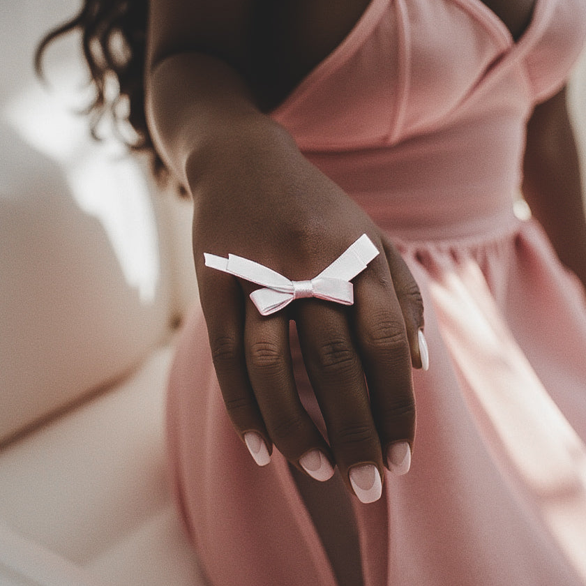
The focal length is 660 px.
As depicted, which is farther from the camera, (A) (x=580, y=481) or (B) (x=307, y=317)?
(A) (x=580, y=481)

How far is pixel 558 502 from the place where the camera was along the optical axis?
21.1 inches

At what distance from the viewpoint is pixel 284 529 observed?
20.6 inches

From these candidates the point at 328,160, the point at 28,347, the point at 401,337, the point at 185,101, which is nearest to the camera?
the point at 401,337

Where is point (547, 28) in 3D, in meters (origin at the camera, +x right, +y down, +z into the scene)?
(0.24, -0.25, 0.60)

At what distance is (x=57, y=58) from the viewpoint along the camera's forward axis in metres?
0.81

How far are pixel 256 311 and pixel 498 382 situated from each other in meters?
0.31

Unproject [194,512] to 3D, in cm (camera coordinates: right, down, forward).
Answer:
(-9, 21, 62)

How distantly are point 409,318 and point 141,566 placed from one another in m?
0.43

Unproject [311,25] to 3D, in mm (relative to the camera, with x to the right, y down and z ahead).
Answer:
(16, -232, 561)

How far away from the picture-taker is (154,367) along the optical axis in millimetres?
953

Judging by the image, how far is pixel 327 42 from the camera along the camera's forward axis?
0.56m

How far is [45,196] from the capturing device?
75 centimetres

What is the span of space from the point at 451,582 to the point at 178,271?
2.14 ft

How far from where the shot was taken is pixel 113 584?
62 centimetres

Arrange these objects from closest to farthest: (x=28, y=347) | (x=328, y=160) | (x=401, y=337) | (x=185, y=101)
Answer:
(x=401, y=337)
(x=185, y=101)
(x=328, y=160)
(x=28, y=347)

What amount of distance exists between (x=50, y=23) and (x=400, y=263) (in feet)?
2.01

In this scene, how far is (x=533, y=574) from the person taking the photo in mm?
479

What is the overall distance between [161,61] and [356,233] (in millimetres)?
276

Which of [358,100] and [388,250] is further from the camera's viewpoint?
[358,100]

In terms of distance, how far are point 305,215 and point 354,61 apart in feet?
0.77

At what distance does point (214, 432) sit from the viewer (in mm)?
525

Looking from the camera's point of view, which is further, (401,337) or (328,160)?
(328,160)
